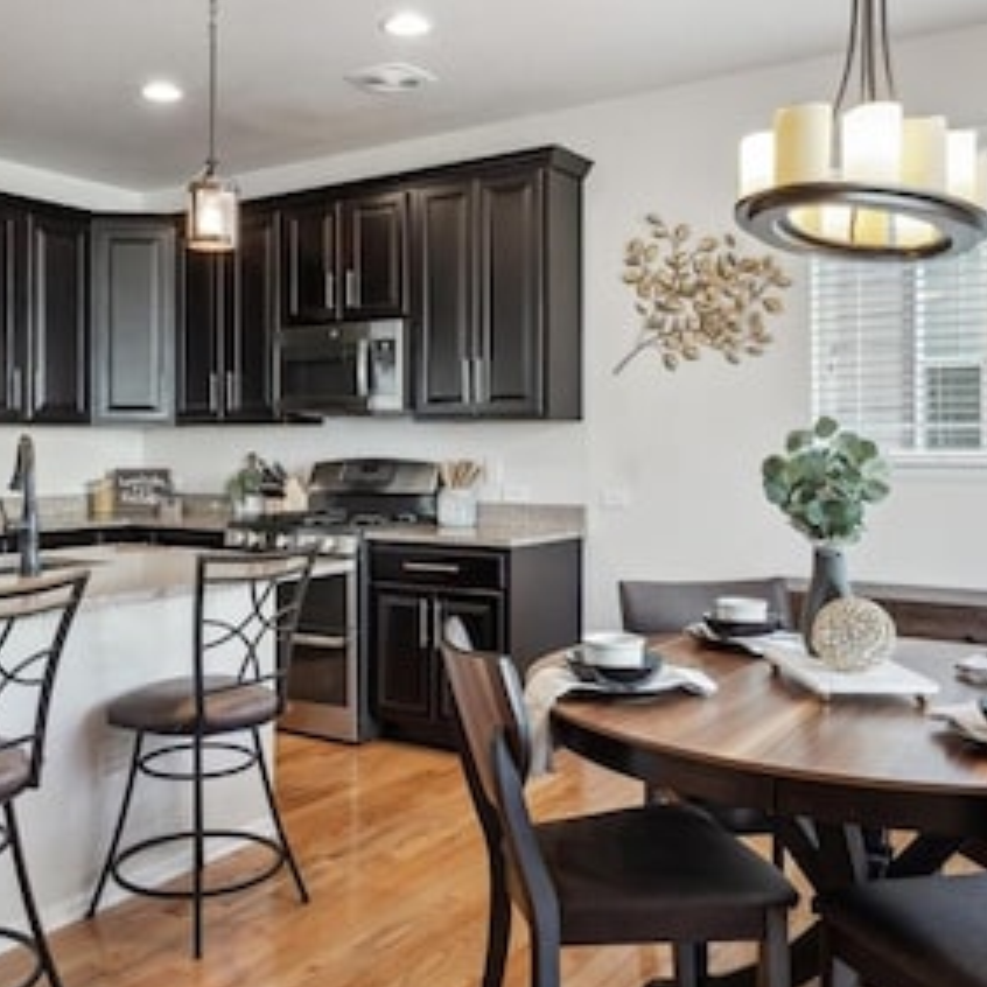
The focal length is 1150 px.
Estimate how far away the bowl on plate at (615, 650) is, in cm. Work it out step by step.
Edge pixels: (576, 650), (647, 650)
Real size ≈ 14.4 cm
Size in the image = 647 - 576 = 71 px
Depth = focal length × real size / size in the image = 1150 × 14.4 / 71 = 233.2 cm
